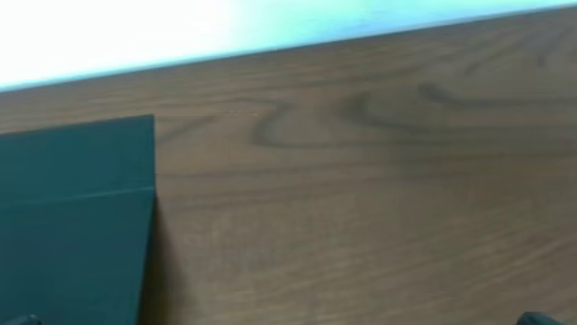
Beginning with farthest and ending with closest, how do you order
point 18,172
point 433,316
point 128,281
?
1. point 18,172
2. point 433,316
3. point 128,281

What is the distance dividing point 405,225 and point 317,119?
0.419 ft

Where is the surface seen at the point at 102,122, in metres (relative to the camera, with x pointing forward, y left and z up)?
(0.460, 0.182, 0.039)

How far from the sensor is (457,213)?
1.368ft

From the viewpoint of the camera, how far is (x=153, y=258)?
1.332ft

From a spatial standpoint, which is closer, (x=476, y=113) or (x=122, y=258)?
(x=122, y=258)

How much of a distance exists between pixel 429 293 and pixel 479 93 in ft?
0.658

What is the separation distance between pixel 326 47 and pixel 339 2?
0.157 feet

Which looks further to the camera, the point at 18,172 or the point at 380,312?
the point at 18,172

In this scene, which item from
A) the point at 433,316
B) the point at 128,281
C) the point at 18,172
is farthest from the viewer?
the point at 18,172

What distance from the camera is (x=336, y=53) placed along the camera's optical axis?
0.488 meters

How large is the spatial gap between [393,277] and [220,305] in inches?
5.73

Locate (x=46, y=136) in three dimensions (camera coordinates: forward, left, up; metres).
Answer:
(0.456, 0.236, 0.026)

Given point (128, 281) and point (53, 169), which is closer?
point (128, 281)

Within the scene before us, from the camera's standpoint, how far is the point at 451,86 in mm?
469

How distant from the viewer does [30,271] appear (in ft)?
1.208

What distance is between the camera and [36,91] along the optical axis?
477 mm

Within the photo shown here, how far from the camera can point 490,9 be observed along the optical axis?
502mm

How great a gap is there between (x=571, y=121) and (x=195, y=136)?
352mm

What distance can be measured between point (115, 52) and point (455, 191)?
348mm

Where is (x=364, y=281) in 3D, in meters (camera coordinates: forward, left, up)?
(0.395, -0.062, -0.099)

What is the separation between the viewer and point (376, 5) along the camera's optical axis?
471 mm

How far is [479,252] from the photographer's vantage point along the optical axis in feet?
1.322
